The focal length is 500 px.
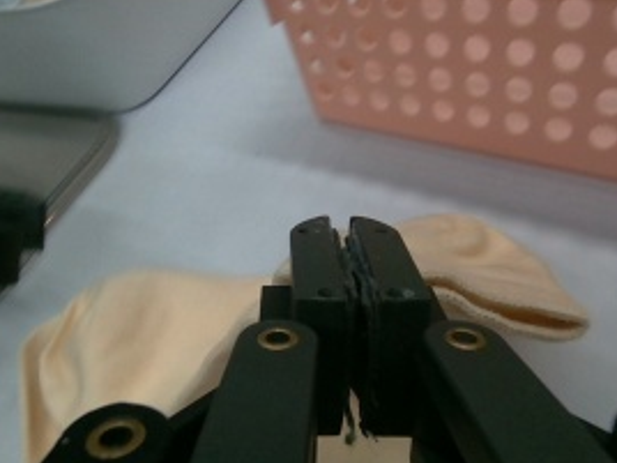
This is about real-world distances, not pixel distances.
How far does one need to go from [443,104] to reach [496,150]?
30 millimetres

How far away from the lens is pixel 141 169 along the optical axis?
0.277 m

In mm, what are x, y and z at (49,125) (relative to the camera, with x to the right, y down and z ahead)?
(-171, -70, 326)

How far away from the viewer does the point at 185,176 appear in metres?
0.263

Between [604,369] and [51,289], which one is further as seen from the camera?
[51,289]

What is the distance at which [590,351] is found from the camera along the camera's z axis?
154 millimetres

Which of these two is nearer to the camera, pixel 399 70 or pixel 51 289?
pixel 399 70

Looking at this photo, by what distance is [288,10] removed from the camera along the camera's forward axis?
0.686ft

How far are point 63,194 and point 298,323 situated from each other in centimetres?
24.0

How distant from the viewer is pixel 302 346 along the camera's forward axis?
0.231ft

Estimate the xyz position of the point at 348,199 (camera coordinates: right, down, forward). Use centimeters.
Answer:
(1.8, -1.4, 22.1)

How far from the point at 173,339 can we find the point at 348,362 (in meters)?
0.124

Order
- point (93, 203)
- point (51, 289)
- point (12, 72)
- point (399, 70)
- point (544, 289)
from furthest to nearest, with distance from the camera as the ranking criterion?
point (12, 72) > point (93, 203) > point (51, 289) > point (399, 70) > point (544, 289)

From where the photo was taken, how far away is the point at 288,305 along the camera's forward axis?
86 millimetres

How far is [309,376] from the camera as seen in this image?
64 mm

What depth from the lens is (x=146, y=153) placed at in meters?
0.286

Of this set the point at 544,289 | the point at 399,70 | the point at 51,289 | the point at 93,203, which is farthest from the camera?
the point at 93,203

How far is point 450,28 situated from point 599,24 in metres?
0.047

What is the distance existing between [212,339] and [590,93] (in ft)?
0.510

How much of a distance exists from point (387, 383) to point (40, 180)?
272 mm

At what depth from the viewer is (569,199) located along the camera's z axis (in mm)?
192

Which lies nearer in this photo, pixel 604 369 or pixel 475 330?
pixel 475 330

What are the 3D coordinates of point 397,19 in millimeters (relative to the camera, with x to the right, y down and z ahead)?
(33, -78, 185)
